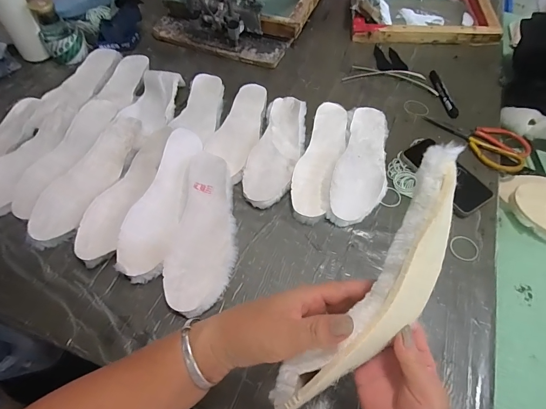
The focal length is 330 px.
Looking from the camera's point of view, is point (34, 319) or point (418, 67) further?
point (418, 67)

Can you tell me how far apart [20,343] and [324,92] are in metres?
0.802

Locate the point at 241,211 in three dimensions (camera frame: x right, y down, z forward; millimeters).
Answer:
(-53, 13, 563)

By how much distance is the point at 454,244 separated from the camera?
50.2cm

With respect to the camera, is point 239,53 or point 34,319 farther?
point 239,53

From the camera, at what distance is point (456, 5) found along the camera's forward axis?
2.970 ft

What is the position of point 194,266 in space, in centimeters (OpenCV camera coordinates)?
(-11.6, 9.2, 49.3)

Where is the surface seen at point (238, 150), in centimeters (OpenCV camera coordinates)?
(-6.3, -10.0, 61.8)

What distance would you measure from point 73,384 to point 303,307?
0.207 m

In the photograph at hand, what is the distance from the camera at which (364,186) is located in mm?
547

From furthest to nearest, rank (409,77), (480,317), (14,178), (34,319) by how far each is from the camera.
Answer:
(409,77) → (14,178) → (34,319) → (480,317)

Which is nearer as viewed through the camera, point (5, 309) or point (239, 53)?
point (5, 309)

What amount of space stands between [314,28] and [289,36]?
12.3cm

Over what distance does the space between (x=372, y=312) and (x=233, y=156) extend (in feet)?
1.406

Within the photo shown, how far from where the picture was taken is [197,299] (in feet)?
1.517

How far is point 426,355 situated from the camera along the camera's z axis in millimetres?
297

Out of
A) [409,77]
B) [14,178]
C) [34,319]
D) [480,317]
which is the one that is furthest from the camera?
[409,77]

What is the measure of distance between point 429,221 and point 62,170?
59.1cm

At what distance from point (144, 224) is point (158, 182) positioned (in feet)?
0.262

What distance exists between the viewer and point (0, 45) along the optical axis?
0.734 metres

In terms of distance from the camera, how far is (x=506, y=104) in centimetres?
70.7

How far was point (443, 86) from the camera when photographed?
704mm

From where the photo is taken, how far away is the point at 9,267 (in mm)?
517
